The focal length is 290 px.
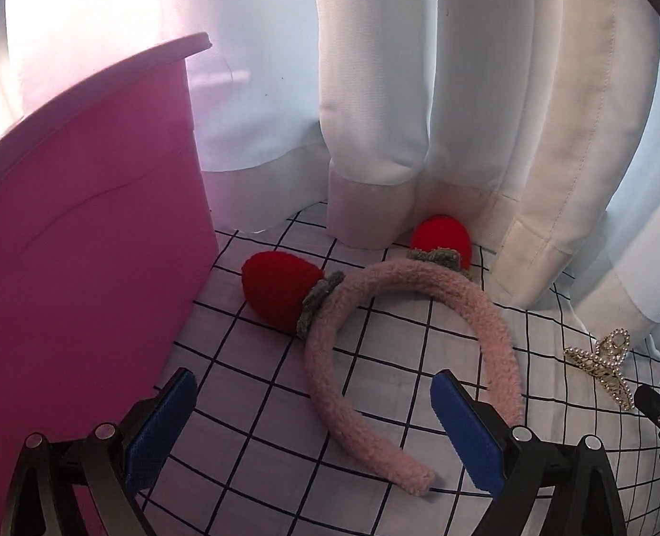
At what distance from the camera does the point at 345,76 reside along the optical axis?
162mm

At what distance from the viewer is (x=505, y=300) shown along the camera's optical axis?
9.04 inches

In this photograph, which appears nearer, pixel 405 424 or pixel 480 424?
pixel 480 424

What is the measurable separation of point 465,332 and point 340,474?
141 millimetres

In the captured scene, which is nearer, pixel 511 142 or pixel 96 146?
pixel 96 146

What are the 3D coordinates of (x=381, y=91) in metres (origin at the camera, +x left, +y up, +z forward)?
(-0.035, 0.117, 0.166)

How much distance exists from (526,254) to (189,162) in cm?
26.0

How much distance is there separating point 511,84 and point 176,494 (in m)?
0.353

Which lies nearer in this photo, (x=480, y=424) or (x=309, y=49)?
(x=480, y=424)

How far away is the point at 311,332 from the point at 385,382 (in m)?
0.062

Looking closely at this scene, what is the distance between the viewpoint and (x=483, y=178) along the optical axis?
0.210 meters

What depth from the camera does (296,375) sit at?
188 mm

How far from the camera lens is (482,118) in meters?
0.173

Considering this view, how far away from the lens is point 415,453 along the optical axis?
154mm

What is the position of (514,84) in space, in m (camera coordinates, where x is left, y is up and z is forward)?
(-0.128, 0.129, 0.141)

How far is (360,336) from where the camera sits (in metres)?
0.209

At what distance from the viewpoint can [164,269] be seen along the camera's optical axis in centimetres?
16.9

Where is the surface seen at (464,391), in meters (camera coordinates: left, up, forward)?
(-0.047, -0.042, 0.088)

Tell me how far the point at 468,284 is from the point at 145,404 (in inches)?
8.30

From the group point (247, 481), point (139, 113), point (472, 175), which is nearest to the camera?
point (139, 113)

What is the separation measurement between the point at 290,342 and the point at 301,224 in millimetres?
127

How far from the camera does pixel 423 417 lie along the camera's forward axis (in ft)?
0.557

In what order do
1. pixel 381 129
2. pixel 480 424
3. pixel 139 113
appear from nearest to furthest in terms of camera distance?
pixel 480 424
pixel 139 113
pixel 381 129
